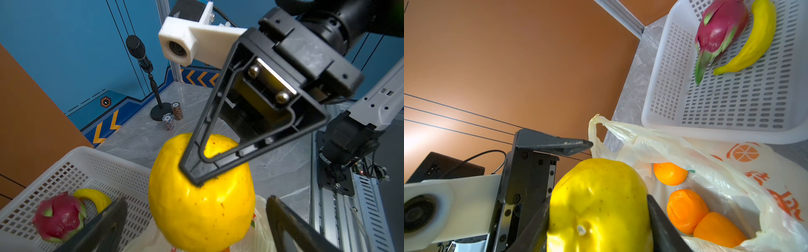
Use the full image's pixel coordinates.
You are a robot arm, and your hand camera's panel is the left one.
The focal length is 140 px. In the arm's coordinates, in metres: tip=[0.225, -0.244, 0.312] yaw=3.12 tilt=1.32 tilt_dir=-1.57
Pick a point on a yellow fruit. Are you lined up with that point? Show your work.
Yellow fruit: at (201, 209)
Where the gripper would land if lowered vertically: (195, 205)
Gap right in the picture ≈ 0.005 m
Gap up in the picture ≈ -0.010 m
Picture right, in the arm's axes = (cos(yaw), sin(yaw)) = (cos(3.12), sin(3.12)) = (-1.000, 0.022)
Picture up, in the arm's axes = (-sin(yaw), cos(yaw)) = (-0.022, -1.000)
Move = gap right × picture right + gap up × picture up = 0.005 × (-1.000, 0.022) + (-0.010) × (-0.022, -1.000) = (-0.005, 0.010) m
New position = tip + move = (0.225, -0.244) + (-0.005, 0.010) = (0.220, -0.234) m
Distance to move = √((-0.005)² + 0.010²) = 0.011 m
Lined up (within 0.02 m)? 0.011 < 0.02, so yes
